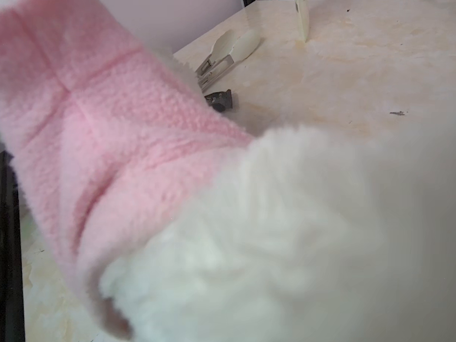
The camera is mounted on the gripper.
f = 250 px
The distance separating the pink hoodie from the fingertips is 0.068m.
